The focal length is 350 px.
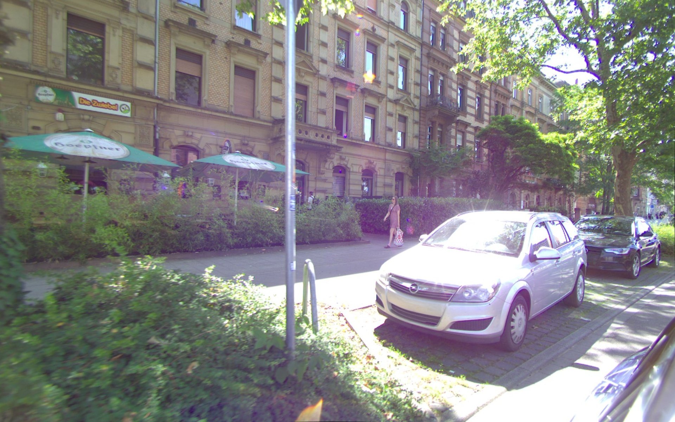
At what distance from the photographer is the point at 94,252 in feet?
24.9

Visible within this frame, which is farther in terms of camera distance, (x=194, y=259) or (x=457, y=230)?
(x=194, y=259)

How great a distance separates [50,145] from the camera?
820 centimetres

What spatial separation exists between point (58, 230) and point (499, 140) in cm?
2069

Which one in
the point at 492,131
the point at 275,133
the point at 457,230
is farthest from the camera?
the point at 492,131

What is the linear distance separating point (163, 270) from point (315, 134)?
11582mm

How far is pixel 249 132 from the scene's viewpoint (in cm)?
1610

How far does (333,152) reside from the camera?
18028 millimetres

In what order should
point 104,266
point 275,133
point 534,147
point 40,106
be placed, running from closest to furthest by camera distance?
point 104,266 < point 40,106 < point 275,133 < point 534,147

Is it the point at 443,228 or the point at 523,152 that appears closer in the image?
the point at 443,228

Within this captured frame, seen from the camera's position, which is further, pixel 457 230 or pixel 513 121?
pixel 513 121

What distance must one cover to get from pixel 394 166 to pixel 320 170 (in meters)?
6.35

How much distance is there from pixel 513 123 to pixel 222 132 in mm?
16963

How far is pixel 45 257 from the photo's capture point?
680 cm

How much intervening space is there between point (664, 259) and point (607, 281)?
633 centimetres

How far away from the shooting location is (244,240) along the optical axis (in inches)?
375

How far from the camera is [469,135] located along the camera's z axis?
95.8 feet

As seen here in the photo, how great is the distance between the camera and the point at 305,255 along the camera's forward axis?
9.58m

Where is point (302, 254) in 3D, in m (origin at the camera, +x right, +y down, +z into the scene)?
(-0.84, 1.26, 9.68)

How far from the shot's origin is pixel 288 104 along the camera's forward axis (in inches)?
87.0

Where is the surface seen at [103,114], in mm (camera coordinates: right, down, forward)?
(-8070, -3120, 12284)

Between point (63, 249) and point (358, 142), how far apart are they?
15.9 meters

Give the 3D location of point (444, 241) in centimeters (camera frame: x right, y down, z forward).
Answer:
(158, 47, 493)
